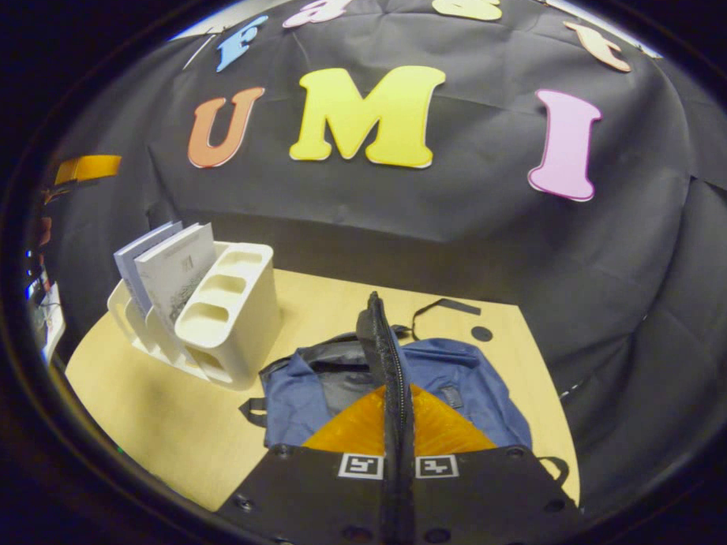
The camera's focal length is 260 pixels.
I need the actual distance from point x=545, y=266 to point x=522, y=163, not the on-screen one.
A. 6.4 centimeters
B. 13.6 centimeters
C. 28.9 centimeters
C. 28.9 centimeters
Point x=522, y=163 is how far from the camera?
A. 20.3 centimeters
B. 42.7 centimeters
B. 42.7 centimeters
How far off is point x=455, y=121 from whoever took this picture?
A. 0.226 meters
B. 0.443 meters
B. 0.443 meters
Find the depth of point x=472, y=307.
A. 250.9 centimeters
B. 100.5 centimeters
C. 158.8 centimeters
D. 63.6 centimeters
D. 63.6 centimeters
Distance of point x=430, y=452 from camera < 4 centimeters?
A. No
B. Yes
A. No
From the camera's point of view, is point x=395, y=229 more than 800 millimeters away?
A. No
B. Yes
A. No
